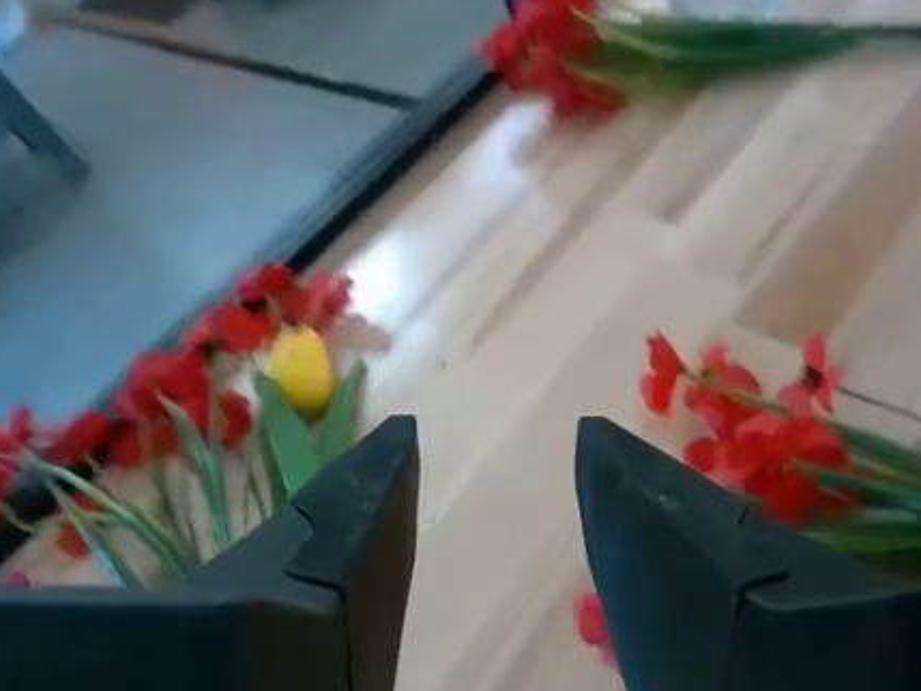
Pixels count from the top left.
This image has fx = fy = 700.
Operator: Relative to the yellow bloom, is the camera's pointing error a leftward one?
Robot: no
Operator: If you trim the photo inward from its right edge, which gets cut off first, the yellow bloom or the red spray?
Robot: the red spray
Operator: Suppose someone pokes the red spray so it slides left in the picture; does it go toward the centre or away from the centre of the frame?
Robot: toward the centre
